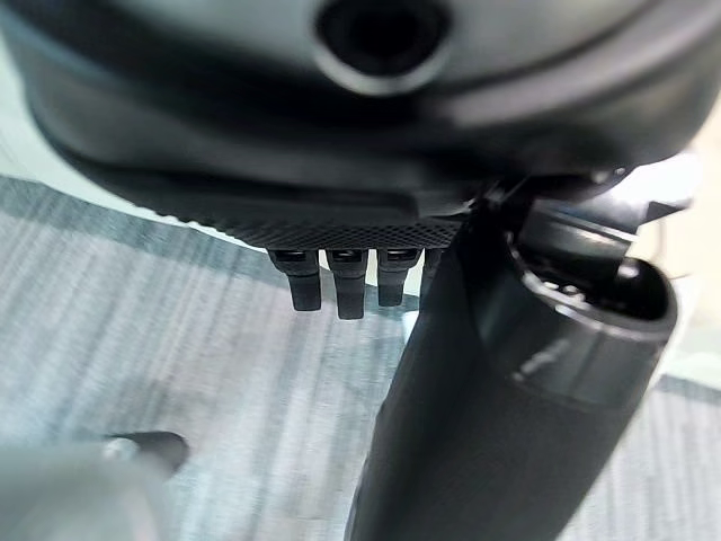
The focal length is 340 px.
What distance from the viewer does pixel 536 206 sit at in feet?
0.203

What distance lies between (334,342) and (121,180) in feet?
1.927

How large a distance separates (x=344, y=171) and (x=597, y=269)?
51mm

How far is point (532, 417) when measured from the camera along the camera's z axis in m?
0.064

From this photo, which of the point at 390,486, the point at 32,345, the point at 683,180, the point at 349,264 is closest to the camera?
the point at 683,180

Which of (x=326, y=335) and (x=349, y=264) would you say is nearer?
(x=349, y=264)

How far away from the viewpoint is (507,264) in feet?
0.203

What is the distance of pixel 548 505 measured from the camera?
2.69 inches

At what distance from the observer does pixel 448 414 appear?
0.072 metres

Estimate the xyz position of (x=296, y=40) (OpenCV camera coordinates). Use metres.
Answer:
(-0.011, -0.034, 0.048)

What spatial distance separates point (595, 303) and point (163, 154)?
82 millimetres

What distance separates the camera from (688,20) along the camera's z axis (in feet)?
0.140

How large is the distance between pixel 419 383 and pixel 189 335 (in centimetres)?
57.2

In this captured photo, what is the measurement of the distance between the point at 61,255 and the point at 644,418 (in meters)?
1.219

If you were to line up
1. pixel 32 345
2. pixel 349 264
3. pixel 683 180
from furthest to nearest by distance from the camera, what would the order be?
pixel 32 345, pixel 349 264, pixel 683 180

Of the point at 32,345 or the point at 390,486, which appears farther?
the point at 32,345

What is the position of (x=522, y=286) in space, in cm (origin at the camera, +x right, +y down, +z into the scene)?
(2.5, 0.0, 6.0)

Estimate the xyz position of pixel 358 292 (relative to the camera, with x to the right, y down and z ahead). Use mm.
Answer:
(-9, 4, 166)

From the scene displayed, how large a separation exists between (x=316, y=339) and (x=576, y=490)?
1.904 feet

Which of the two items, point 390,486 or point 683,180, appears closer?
point 683,180

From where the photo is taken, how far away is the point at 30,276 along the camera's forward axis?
496 millimetres

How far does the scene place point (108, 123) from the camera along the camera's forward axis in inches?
2.22

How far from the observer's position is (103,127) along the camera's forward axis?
2.24 inches
